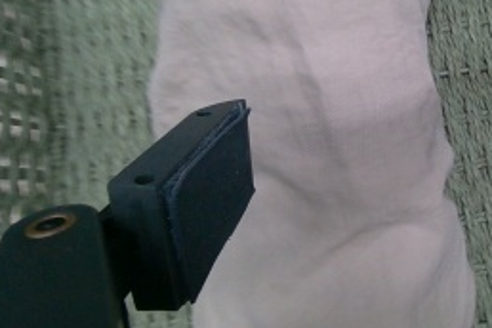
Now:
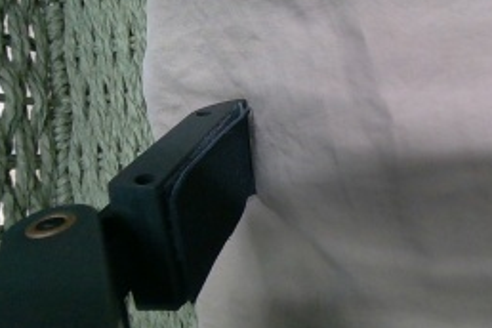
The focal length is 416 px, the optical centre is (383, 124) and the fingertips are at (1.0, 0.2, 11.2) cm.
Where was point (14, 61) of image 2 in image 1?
[23, 95]
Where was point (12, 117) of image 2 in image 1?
[24, 138]
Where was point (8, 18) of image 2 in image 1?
[19, 61]
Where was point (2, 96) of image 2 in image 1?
[19, 121]
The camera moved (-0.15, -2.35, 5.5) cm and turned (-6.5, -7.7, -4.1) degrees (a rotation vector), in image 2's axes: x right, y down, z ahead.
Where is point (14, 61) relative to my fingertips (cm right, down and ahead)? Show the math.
In image 1: (23, 95)
Lens distortion: small
With the camera's turn undone = (23, 95) rotated by (6.5, 7.7, 4.1) degrees = (110, 30)
Shift in x = 110 - 14 = 96 px
Pixels from centre = 110 - 383 = -273 px
Depth = (focal length * move right - pixels from centre * move ahead) / shift = (416 * (-0.15) - (-273) * 5.5) / 96 = (-62.4 - (-1501.5)) / 96 = 1439.1 / 96 = 15.0 cm
Right of the camera ~ -13.5 cm
Down from the camera ~ -2.3 cm
From the fingertips = (right, down, depth) - fingertips = (-13.5, -2.3, 15.0) - (1.0, 0.2, 11.2) = (-14.5, -2.5, 3.8) cm
Between the fingers? no
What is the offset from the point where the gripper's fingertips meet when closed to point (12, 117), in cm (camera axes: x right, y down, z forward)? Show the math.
In image 1: (24, 138)
Lens distortion: small
With the camera's turn undone = (24, 138) rotated by (6.5, 7.7, 4.1) degrees = (112, 70)
Shift in x = 112 - 12 = 100 px
Pixels from centre = 112 - 383 = -271 px
Depth = (focal length * move right - pixels from centre * move ahead) / shift = (416 * (-0.15) - (-271) * 5.5) / 100 = (-62.4 - (-1490.5)) / 100 = 1428.1 / 100 = 14.3 cm
Right of the camera ~ -12.9 cm
Down from the camera ~ -0.2 cm
From the fingertips = (right, down, depth) - fingertips = (-12.9, -0.2, 14.3) - (1.0, 0.2, 11.2) = (-13.9, -0.4, 3.1) cm
Between the fingers? no
